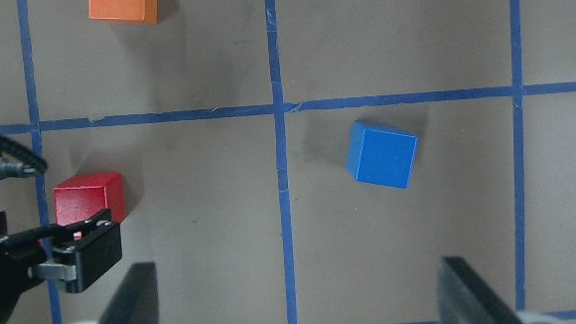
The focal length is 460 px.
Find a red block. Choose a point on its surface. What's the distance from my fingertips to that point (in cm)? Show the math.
Where the fingertips would meet: pixel (294, 269), depth ≈ 16.0 cm
Red block: pixel (82, 195), depth ≈ 41.9 cm
Forward = object depth - fingertip depth = 41.9 - 16.0 = 25.9 cm
Right of the fingertips ≈ -17.3 cm
Down from the fingertips ≈ 2.6 cm
Total distance = √(forward² + right² + down²) = √(25.9² + (-17.3)² + 2.6²) = 31.3 cm
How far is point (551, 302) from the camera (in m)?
0.47
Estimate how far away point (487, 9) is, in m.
0.45
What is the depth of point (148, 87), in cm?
45.9
